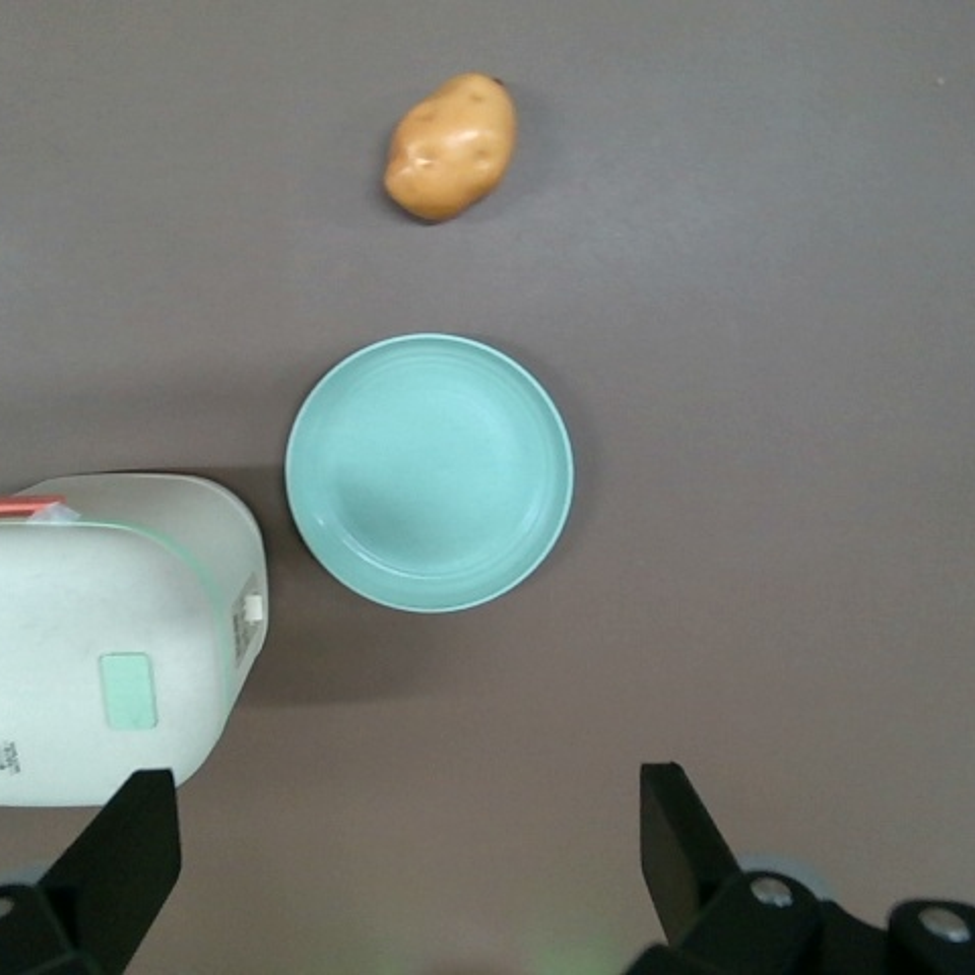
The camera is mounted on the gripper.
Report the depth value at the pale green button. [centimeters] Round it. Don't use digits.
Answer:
forty-one centimetres
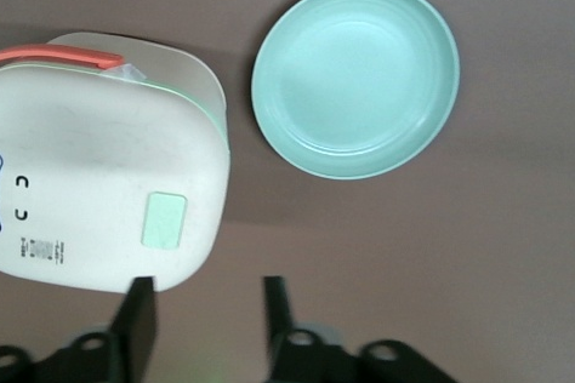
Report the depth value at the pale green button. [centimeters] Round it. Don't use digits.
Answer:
thirty-one centimetres
